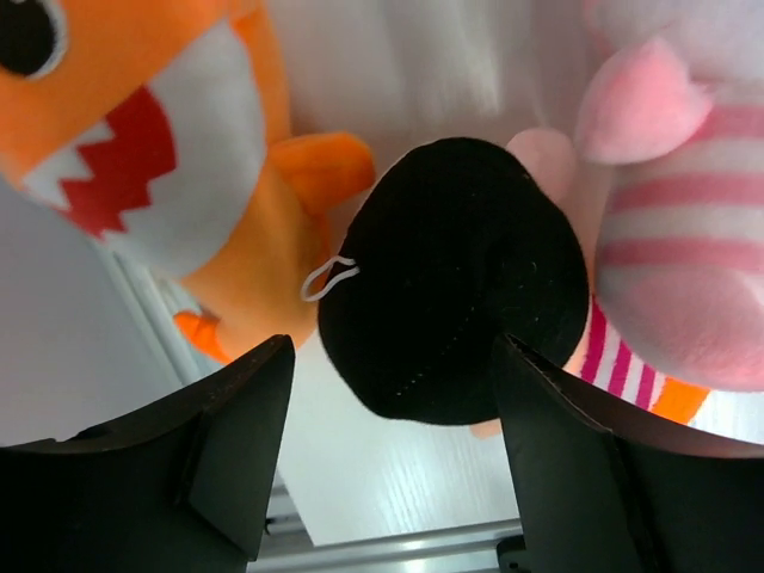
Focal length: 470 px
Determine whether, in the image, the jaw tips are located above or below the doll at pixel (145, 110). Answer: Below
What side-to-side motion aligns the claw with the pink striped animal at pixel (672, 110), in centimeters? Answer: Right by 7.4 cm
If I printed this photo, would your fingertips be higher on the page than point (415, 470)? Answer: Yes
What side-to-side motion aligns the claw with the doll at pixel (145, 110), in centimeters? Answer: Left by 6.9 cm
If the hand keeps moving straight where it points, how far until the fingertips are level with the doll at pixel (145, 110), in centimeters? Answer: 3.7 cm
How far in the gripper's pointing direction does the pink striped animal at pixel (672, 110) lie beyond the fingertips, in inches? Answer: 1.3 in
